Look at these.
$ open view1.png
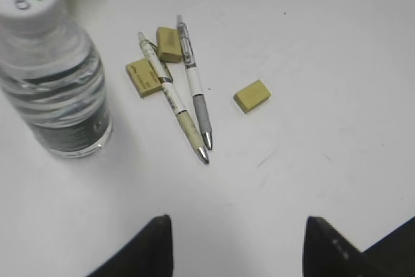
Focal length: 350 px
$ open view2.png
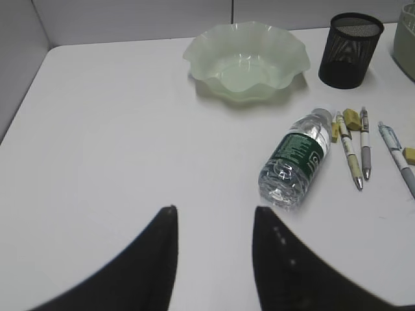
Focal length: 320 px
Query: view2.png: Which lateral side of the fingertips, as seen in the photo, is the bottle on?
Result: Right.
